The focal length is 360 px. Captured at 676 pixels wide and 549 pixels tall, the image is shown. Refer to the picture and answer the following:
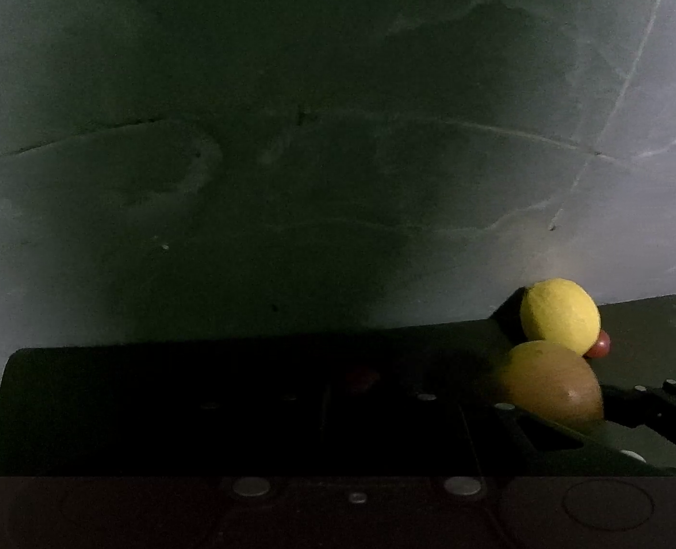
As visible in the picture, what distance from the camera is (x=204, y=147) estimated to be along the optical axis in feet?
0.382

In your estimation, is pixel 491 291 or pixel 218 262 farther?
pixel 491 291

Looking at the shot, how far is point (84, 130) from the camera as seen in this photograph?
0.316 feet

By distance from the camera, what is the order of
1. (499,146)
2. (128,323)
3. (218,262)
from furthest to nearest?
(128,323) > (218,262) > (499,146)

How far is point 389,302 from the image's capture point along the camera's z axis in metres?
0.215

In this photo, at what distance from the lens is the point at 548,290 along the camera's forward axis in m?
0.215

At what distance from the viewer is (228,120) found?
0.110 m

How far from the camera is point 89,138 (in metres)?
0.099

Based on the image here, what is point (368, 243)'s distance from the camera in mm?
171

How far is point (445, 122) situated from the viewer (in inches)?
4.85

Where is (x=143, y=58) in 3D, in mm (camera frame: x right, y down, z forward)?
(-63, -70, 85)

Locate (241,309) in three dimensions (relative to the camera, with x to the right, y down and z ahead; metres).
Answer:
(-0.055, 0.020, 0.195)

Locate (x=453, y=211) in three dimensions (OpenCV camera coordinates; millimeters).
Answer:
(56, -31, 163)

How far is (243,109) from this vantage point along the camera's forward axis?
0.108m

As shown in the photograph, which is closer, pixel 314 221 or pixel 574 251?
pixel 314 221

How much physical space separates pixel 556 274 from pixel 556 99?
0.149 metres

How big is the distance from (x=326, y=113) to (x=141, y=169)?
0.073m

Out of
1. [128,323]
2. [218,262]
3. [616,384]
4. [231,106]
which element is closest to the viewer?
[231,106]

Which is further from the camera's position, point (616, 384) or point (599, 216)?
point (616, 384)

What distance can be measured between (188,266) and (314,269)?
64 millimetres

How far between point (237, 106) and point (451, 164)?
3.52 inches

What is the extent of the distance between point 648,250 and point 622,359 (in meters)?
0.104

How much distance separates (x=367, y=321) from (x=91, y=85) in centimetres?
19.9
